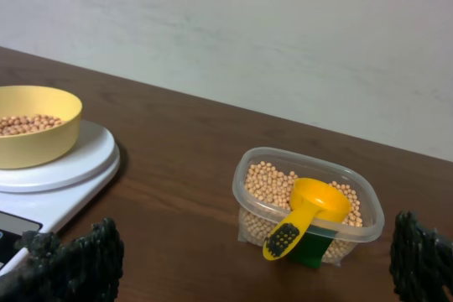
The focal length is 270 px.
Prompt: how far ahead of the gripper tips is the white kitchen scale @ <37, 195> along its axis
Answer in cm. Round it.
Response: It's 15 cm.

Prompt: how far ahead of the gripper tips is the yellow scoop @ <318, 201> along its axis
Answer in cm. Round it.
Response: It's 17 cm.

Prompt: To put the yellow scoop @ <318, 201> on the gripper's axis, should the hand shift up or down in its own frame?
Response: Go down.

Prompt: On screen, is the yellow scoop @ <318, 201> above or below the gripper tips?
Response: In the frame, the yellow scoop @ <318, 201> is above the gripper tips.

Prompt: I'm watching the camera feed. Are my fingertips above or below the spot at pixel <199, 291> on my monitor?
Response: The fingertips appear above the spot at pixel <199, 291> in the picture.

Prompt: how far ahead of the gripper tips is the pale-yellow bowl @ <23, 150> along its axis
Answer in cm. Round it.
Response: It's 16 cm.

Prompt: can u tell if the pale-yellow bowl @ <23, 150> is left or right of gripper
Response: Easy: left.

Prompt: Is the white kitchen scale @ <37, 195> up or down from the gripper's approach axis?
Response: Move down.

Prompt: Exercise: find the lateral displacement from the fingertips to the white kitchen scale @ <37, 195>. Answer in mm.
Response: Around 217 mm left.

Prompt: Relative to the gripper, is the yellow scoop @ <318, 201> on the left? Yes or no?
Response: No

